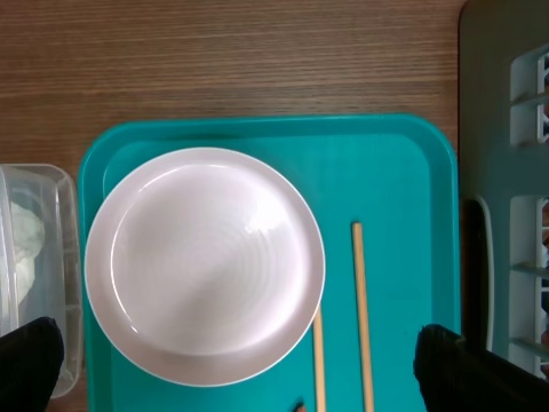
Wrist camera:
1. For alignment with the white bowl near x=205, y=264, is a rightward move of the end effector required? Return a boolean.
False
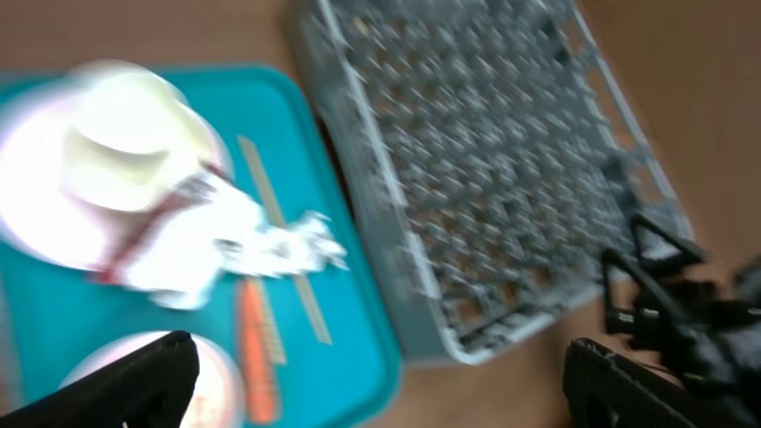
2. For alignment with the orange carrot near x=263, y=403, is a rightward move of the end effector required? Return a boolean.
False
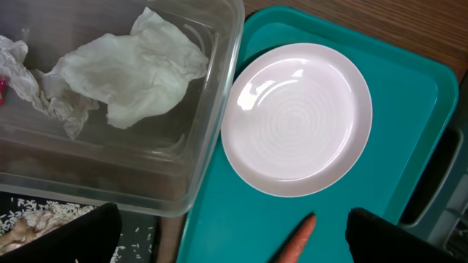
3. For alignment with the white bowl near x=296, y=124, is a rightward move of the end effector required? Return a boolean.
True
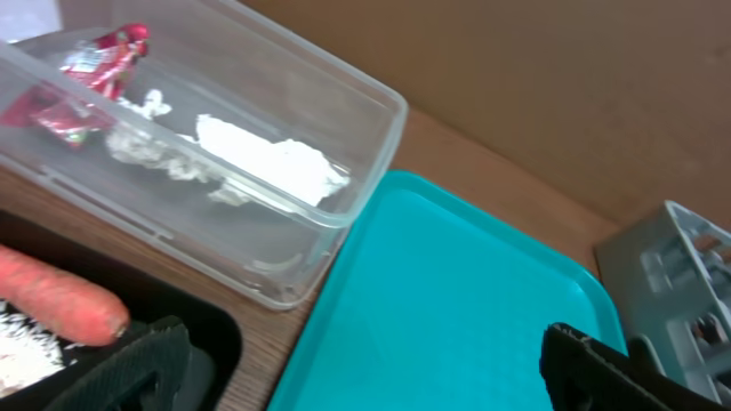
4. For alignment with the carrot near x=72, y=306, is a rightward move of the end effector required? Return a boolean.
False
